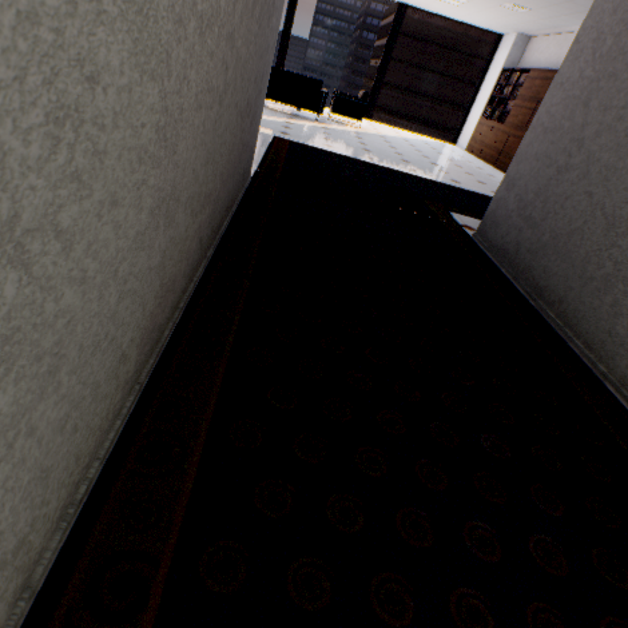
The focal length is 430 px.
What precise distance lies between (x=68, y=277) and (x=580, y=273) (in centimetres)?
307

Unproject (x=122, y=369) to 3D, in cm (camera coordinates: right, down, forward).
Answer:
(-54, 16, 114)

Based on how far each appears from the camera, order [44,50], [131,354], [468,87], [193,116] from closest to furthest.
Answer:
[44,50] < [131,354] < [193,116] < [468,87]

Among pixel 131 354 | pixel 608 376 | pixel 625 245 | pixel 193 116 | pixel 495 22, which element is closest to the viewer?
pixel 131 354

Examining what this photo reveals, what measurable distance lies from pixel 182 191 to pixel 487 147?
41.0 feet

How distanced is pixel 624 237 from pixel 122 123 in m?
2.84

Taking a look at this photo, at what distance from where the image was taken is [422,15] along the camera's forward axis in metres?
60.1

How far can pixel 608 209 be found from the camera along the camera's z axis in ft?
9.28

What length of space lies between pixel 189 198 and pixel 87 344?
826mm

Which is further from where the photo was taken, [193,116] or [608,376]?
[608,376]

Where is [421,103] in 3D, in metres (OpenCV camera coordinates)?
(15.24, -30.38, 65.18)

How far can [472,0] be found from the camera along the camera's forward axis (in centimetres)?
1004

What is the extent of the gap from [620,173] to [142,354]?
9.85ft

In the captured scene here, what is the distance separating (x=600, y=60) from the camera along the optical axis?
10.9ft

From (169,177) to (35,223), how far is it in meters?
0.68

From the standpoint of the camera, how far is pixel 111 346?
100cm

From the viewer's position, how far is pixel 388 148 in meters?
9.04

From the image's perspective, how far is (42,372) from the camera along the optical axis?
2.19 feet

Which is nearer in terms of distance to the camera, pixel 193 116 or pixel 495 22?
pixel 193 116

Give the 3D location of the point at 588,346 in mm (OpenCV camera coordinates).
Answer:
(1619, 204, 2671)

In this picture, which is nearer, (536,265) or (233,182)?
(233,182)

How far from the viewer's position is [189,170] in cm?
142

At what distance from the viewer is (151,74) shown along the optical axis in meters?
0.88
